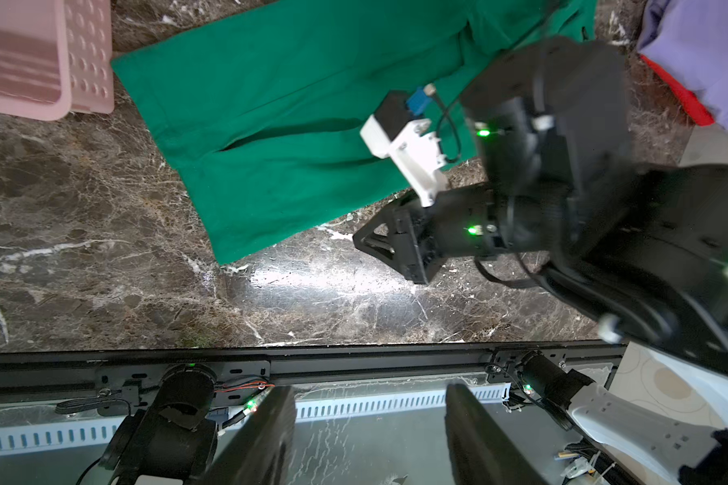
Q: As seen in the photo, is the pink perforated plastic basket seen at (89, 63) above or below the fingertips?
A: above
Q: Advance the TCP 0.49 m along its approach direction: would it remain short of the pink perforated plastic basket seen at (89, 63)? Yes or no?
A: no
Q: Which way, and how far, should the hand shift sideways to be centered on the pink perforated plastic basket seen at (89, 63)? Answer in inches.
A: left 9.2
